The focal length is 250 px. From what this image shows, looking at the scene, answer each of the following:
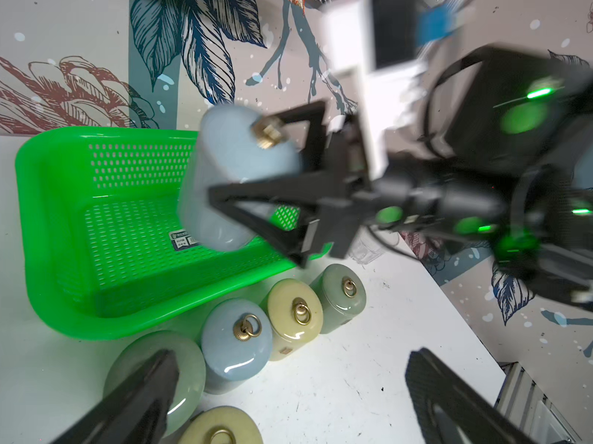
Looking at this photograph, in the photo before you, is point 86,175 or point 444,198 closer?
point 444,198

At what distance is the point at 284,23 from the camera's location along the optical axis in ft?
1.68

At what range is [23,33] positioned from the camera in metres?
0.34

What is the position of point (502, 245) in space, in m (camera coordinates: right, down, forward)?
(0.141, 0.015, 0.173)

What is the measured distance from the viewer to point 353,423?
36.0cm

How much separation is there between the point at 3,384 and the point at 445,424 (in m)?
0.36

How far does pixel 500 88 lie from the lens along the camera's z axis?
0.14 m

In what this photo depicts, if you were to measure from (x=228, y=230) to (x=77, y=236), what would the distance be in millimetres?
265

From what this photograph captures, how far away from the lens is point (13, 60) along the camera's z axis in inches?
13.66

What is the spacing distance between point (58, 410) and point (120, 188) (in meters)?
0.27

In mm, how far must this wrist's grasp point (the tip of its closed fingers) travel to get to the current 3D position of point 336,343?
362

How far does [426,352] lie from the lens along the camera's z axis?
0.298 feet

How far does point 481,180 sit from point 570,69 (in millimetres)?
67

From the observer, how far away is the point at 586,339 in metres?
0.53

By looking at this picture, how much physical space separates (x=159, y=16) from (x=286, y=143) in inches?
16.18

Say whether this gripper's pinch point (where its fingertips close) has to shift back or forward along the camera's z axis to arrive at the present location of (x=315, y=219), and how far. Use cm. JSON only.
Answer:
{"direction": "forward", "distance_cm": 5.3}

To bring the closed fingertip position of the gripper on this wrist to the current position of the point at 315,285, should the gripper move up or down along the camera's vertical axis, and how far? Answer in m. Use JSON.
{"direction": "down", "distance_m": 0.045}

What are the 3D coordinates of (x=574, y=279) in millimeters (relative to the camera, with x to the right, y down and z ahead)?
(161, 31, 147)

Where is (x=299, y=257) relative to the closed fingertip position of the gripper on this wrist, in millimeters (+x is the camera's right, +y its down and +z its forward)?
(3, -25, 82)

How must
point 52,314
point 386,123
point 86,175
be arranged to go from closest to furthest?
1. point 386,123
2. point 52,314
3. point 86,175

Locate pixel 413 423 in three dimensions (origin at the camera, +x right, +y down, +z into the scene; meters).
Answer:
(0.186, 0.300, 0.404)

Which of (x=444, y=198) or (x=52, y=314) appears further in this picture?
(x=52, y=314)

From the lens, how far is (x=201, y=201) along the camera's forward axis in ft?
0.60

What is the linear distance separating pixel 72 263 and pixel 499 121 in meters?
0.41

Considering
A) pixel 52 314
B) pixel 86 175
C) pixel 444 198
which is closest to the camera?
pixel 444 198

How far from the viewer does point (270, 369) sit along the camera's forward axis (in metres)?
0.35

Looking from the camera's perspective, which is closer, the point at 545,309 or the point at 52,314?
the point at 52,314
